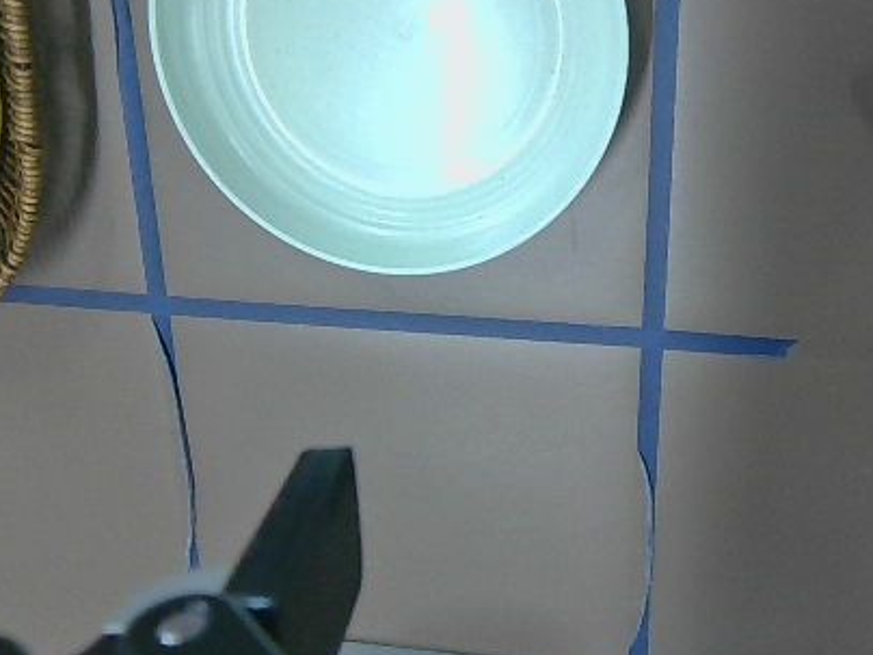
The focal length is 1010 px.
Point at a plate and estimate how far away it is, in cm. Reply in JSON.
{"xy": [387, 9], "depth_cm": 41.4}
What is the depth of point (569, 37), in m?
0.404
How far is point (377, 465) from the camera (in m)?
0.497
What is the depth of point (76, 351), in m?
0.499
